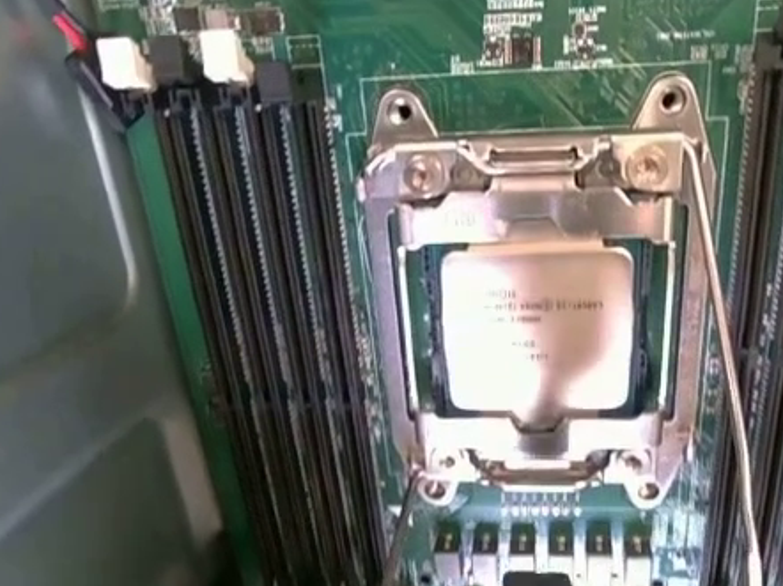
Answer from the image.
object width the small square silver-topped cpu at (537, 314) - 4.3 cm
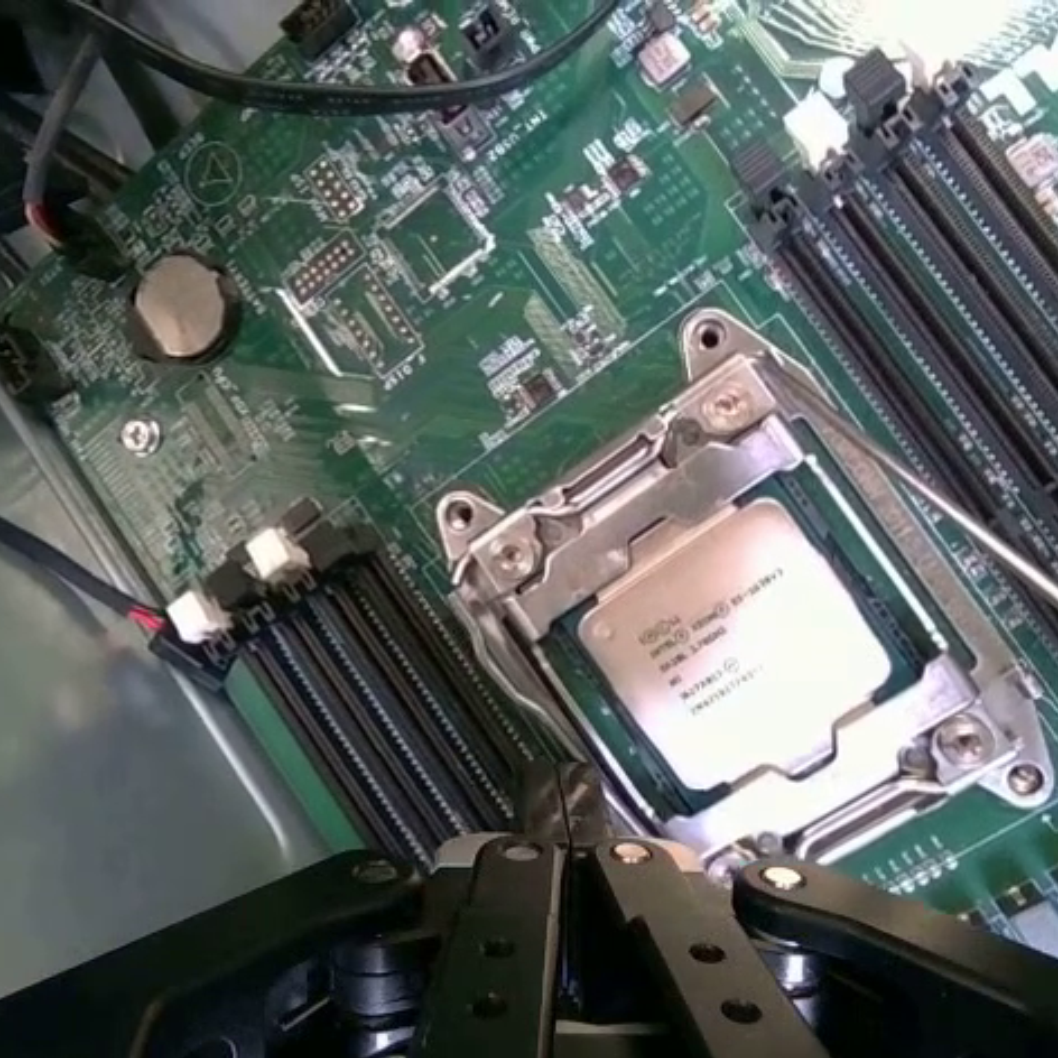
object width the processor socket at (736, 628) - 4.2 cm
